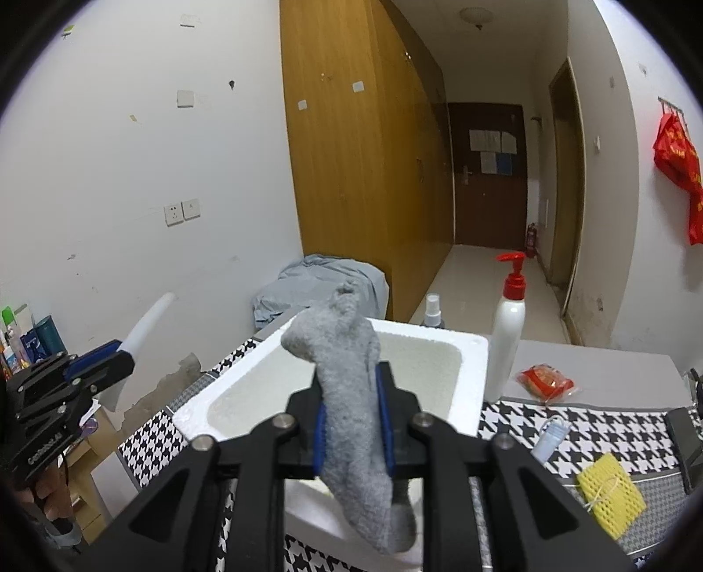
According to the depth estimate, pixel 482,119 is 264.8 centimeters from the camera.
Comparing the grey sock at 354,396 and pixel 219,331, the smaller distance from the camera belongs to the grey sock at 354,396.
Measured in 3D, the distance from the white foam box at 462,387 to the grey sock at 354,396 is 9.4 centimeters.
